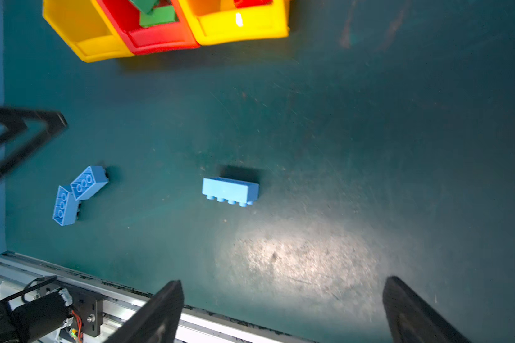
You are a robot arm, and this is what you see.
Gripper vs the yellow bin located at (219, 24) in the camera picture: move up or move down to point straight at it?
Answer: up
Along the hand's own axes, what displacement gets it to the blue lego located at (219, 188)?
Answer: 2.5 inches left / 1.6 inches down / 6.2 inches forward.
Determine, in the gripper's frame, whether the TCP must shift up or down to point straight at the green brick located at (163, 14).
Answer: Up.
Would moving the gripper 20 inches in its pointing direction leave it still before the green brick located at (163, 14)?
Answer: No.
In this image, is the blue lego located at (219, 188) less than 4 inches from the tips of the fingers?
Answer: No.
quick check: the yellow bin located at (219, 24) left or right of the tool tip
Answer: left
